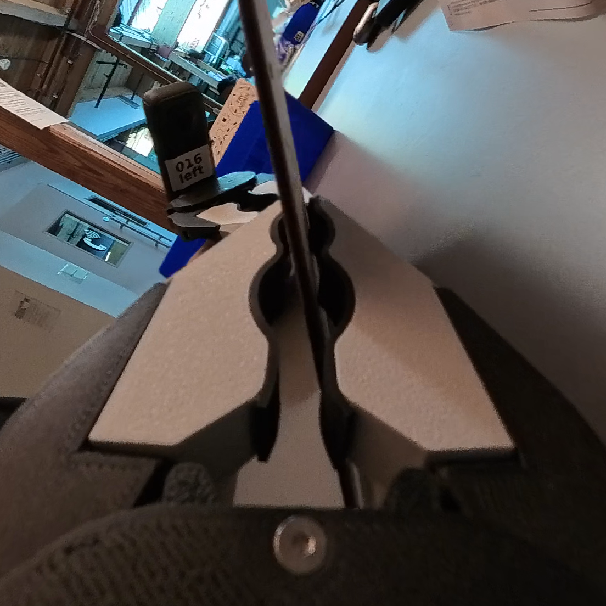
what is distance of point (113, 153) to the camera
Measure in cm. ~200.4 cm.
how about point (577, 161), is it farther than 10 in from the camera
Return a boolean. False
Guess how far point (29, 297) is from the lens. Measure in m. ~4.135 m.
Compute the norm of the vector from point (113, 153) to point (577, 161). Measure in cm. ~220.8 cm.
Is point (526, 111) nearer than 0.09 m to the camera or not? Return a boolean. False
